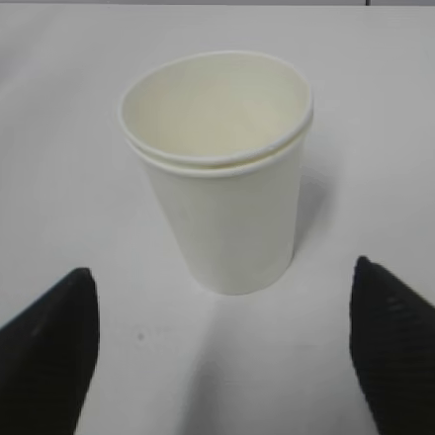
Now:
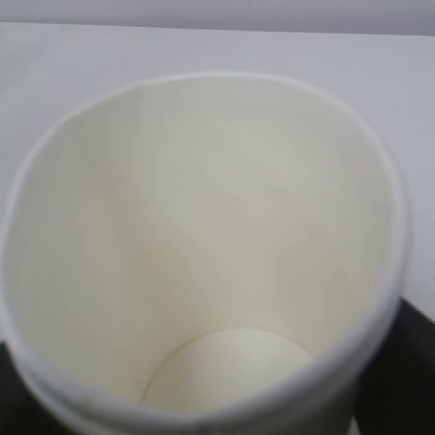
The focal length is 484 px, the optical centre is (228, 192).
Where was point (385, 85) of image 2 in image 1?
[317, 44]
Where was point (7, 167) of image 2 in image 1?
[50, 115]
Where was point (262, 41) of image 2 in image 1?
[226, 13]
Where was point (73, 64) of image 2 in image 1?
[77, 37]
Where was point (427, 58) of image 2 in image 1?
[347, 23]
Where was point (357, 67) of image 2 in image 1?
[298, 31]
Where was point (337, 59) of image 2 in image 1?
[283, 26]
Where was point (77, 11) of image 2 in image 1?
out of view
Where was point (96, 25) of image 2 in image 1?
[87, 3]
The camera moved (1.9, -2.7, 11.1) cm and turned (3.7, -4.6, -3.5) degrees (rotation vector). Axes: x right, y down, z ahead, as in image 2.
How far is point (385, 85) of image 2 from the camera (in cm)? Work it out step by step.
Match in image 1: (317, 44)
Lens distortion: small
Corrected for the turn = (317, 44) rotated by (-3.7, 4.6, 3.5) degrees = (364, 82)
Parallax in x = 364 - 385 = -21 px
Pixels from centre = 364 - 228 = 136 px
Depth = (focal length · move right - pixels from centre · move ahead) / parallax = (484 · 1.9 - 136 · 11.1) / (-21) = (919.6 - 1509.6) / (-21) = -590 / (-21) = 28.1 cm
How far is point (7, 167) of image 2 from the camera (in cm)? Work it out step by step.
Match in image 1: (50, 115)
Lens distortion: small
Corrected for the turn = (50, 115) rotated by (-3.7, 4.6, 3.5) degrees = (98, 139)
Parallax in x = 98 - 7 = 91 px
Pixels from centre = 98 - 228 = -130 px
Depth = (focal length · move right - pixels from centre · move ahead) / parallax = (484 · 1.9 - (-130) · 11.1) / 91 = (919.6 - (-1443)) / 91 = 2362.6 / 91 = 26.0 cm
